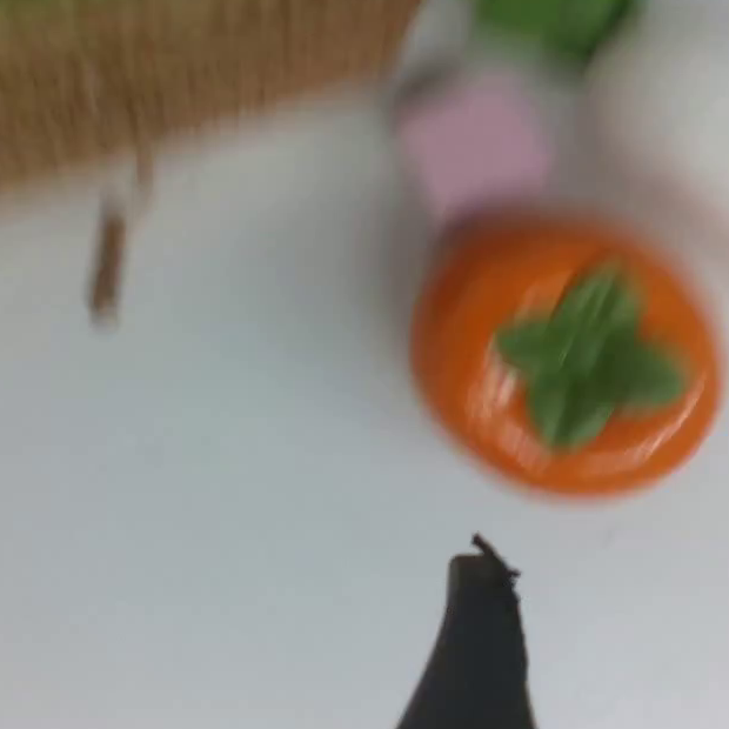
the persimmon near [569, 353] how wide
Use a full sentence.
The true width of the persimmon near [569, 353] is 80mm.

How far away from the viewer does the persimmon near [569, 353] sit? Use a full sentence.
The persimmon near [569, 353] sits 261mm from the camera.

